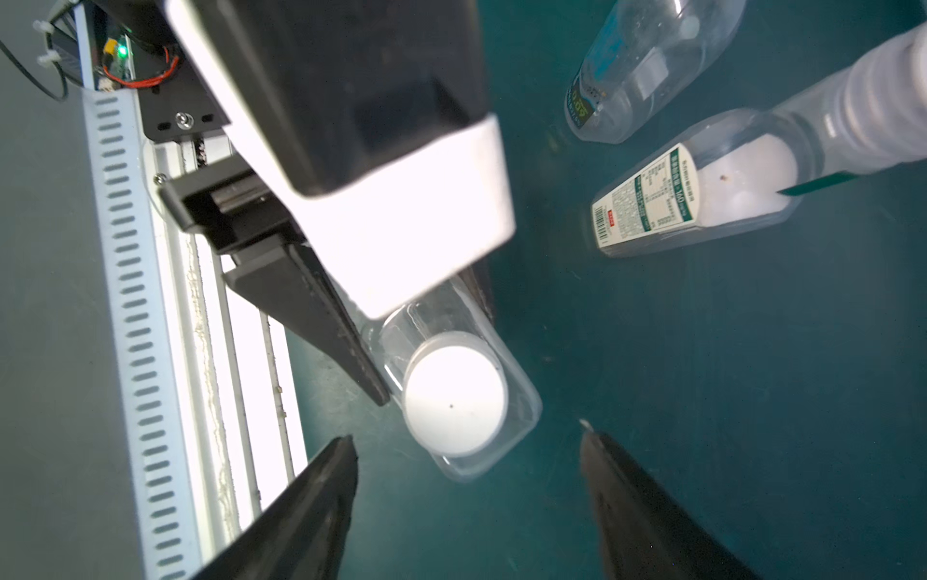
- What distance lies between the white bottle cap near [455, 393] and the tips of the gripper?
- ~2.0 centimetres
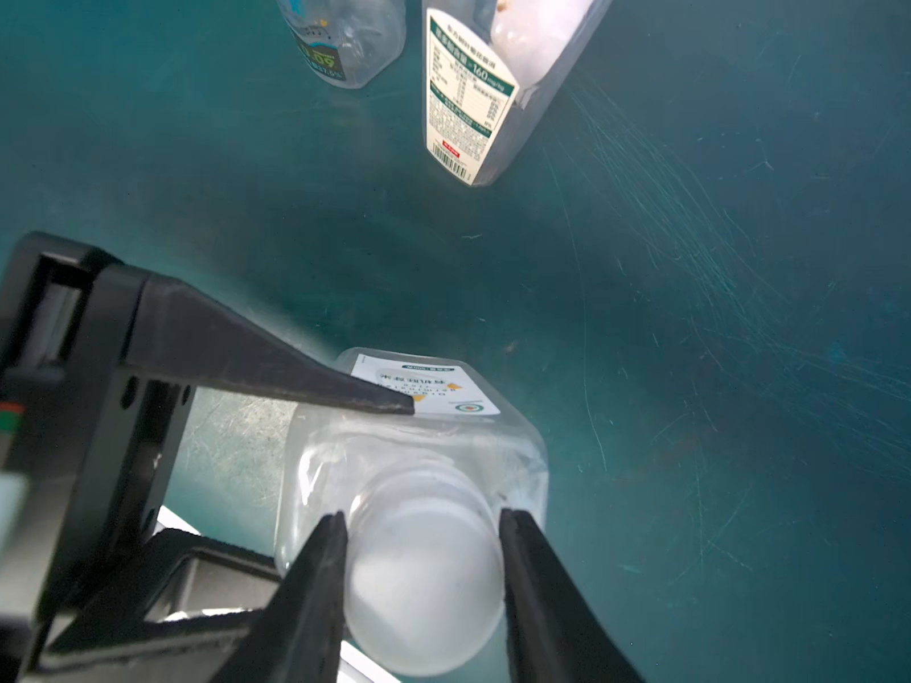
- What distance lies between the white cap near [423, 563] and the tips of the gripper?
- ~1.3 centimetres
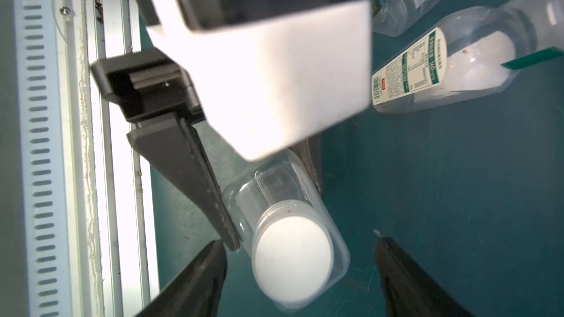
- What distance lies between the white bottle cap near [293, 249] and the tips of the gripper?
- ~0.3 centimetres
